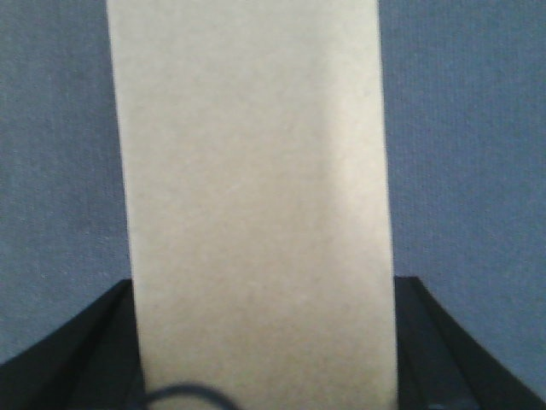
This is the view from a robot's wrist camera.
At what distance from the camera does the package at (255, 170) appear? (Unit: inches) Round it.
3 in.
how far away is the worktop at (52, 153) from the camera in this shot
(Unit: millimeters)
227 mm.
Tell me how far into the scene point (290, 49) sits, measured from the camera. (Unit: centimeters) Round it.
8 cm.
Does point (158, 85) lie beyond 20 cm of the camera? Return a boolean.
False
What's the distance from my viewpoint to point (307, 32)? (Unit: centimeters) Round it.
8 cm.
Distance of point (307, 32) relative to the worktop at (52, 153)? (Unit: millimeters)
191 mm.
